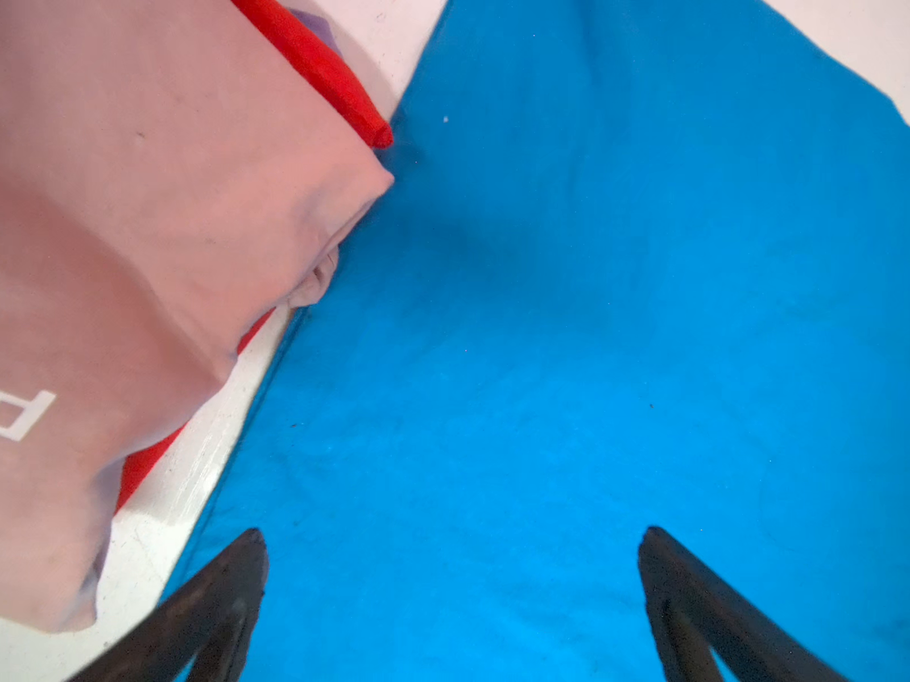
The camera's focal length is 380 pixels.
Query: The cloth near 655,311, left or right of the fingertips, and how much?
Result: right 10.9 centimetres
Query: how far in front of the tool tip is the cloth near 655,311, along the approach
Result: 12.2 centimetres
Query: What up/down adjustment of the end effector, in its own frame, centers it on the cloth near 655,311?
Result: up 0.8 centimetres
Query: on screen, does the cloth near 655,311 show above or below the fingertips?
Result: above
